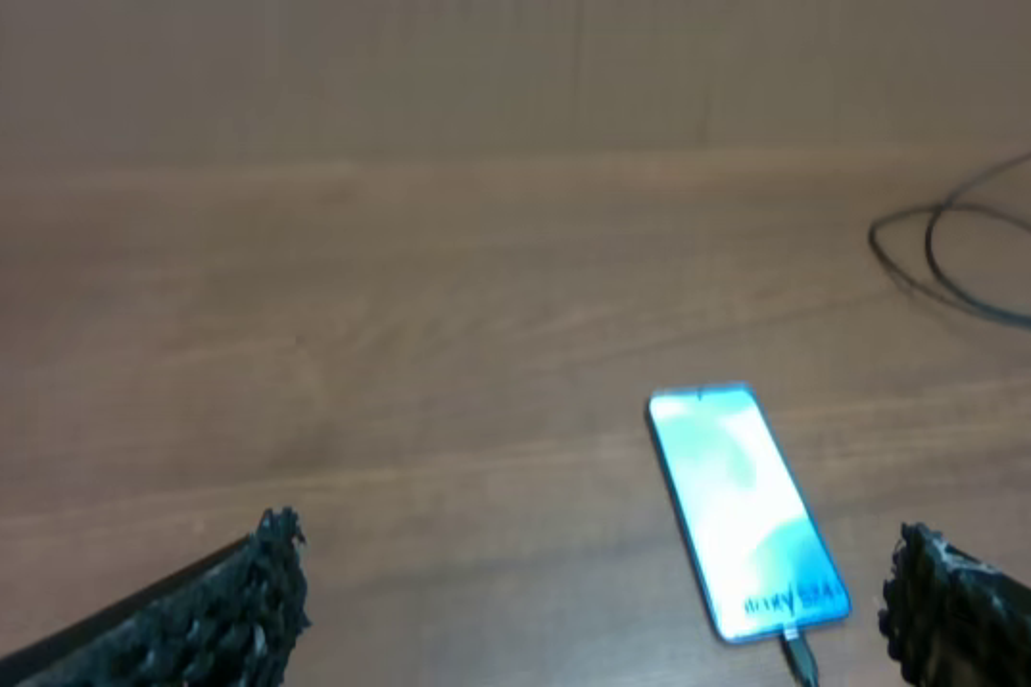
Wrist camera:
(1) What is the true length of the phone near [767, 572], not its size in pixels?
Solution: 15.6 cm.
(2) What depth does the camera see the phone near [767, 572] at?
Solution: 33.4 cm.
